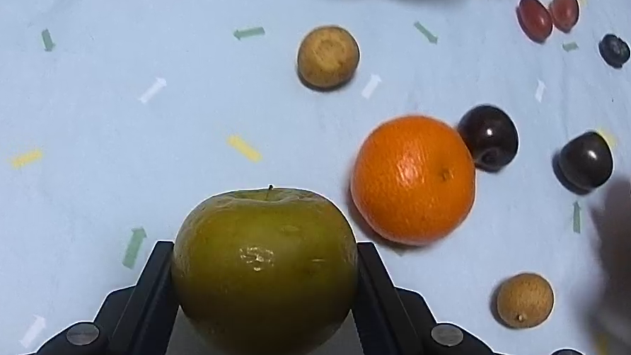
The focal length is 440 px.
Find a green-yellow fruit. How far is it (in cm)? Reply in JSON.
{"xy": [262, 275], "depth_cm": 9.0}
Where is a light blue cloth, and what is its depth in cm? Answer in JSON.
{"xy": [93, 6], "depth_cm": 20.9}
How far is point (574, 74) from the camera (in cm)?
20.3
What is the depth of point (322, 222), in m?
0.099
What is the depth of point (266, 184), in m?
0.169
